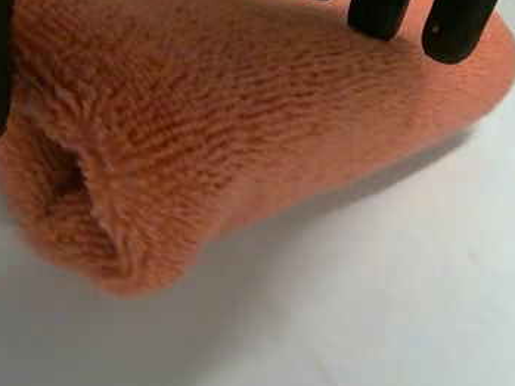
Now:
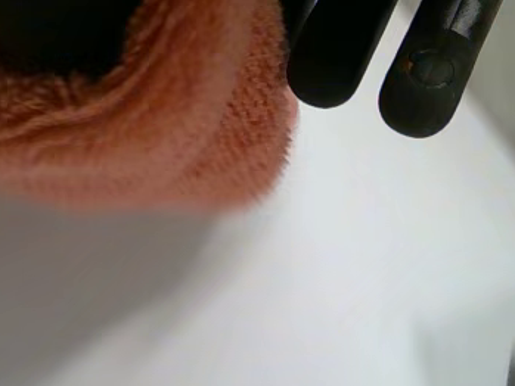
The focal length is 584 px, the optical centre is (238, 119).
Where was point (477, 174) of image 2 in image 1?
out of view
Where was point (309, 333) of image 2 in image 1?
out of view
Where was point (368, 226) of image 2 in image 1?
out of view
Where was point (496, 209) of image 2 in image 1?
out of view
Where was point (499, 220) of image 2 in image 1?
out of view
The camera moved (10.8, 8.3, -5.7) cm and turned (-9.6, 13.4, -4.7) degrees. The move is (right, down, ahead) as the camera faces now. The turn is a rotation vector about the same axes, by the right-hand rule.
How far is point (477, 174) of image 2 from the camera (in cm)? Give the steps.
Match in image 1: out of view, so can't triangulate
Depth ≈ 51.7 cm
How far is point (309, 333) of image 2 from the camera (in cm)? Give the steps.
Match in image 1: out of view, so can't triangulate
Depth ≈ 25.2 cm
